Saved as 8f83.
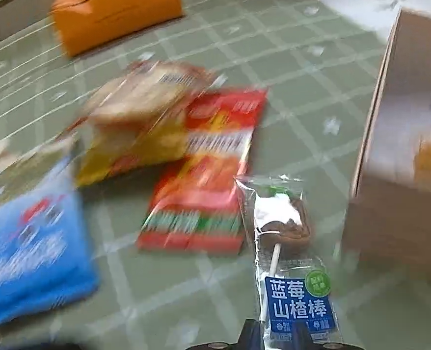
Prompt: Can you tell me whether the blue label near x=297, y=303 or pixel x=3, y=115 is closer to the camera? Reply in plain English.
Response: The nearer to the camera, of the blue label near x=297, y=303 and pixel x=3, y=115, is the blue label near x=297, y=303.

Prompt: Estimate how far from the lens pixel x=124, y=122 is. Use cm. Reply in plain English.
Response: From the viewpoint of this photo, pixel x=124, y=122 is 23.1 centimetres away.

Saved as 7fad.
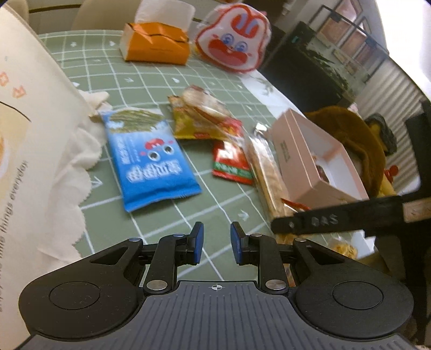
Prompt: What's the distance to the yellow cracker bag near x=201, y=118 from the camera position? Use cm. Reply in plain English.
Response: The z-distance from the camera to the yellow cracker bag near x=201, y=118 is 26.5 centimetres.

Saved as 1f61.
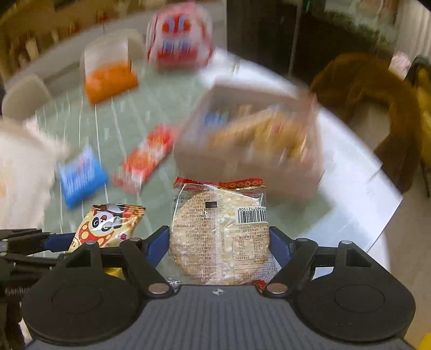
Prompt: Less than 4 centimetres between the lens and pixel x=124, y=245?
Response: nope

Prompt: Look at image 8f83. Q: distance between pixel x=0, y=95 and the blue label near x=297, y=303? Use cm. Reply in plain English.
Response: The estimated distance from the blue label near x=297, y=303 to pixel x=0, y=95 is 44.9 centimetres.

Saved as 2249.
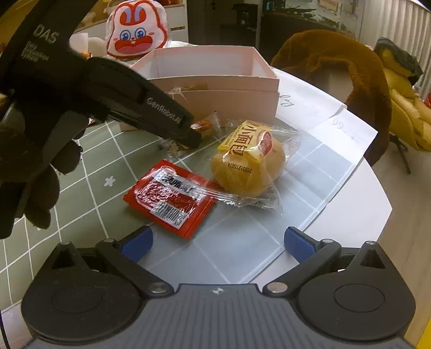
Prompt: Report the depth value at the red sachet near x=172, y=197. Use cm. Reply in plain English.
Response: In camera coordinates, the red sachet near x=172, y=197 has a depth of 17.0 centimetres.

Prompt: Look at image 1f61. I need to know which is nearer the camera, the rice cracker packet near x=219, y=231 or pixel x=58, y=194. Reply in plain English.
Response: The rice cracker packet near x=219, y=231 and pixel x=58, y=194 differ in depth, and the closer of them is the rice cracker packet near x=219, y=231.

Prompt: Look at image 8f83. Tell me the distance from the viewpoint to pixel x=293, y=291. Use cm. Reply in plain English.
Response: Pixel x=293, y=291 lies at roughly 13.2 centimetres from the camera.

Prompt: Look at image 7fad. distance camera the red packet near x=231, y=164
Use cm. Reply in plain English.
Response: Measured from the camera, the red packet near x=231, y=164 is 28.5 centimetres away.

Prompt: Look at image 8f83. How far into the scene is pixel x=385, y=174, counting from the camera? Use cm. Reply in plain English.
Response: Pixel x=385, y=174 is at a depth of 13.9 centimetres.

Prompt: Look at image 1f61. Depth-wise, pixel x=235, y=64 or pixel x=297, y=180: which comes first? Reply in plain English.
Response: From the camera's viewpoint, the closer of pixel x=235, y=64 and pixel x=297, y=180 is pixel x=297, y=180.

